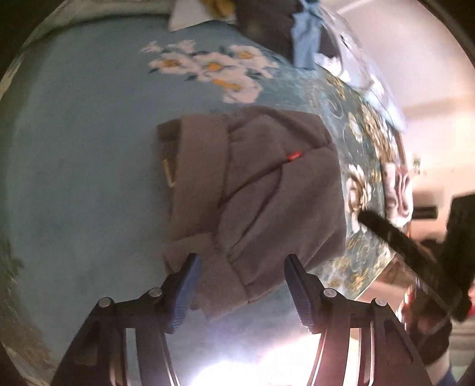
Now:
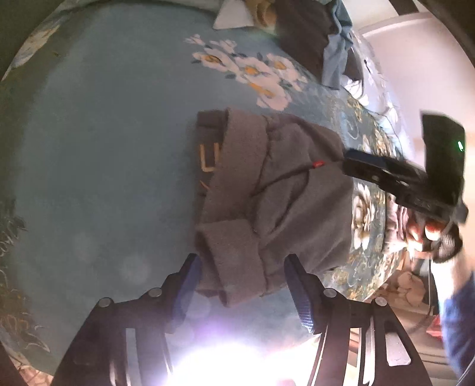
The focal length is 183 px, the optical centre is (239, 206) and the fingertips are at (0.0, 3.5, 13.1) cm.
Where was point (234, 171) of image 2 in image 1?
[194, 183]
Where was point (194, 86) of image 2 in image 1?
[154, 97]
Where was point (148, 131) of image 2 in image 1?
[114, 154]
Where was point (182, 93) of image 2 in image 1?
[142, 106]
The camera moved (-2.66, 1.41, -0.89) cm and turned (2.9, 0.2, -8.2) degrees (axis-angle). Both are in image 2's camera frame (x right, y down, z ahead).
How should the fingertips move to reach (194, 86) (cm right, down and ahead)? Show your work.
Match in image 1: (154, 97)
Lens distortion: too large to triangulate
Depth by eye ~ 17.9 cm
Right of the camera ~ -5.3 cm
Down from the camera ~ -14.2 cm
Offset = (right, down, depth) - fingertips = (-5.3, -14.2, 17.9) - (0.0, 3.5, 13.1) = (-5.3, -17.7, 4.8) cm
Between the fingers? no
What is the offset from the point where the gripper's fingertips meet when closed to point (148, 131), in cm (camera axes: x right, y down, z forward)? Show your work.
Match in image 1: (114, 154)
Lens distortion: too large to triangulate
Depth by eye ~ 16.0 cm
Right of the camera ~ -9.3 cm
Down from the camera ~ -7.7 cm
Offset = (right, down, depth) - fingertips = (-9.3, -7.7, 16.0) - (0.0, 3.5, 13.1) = (-9.3, -11.2, 2.9) cm
Between the fingers? no
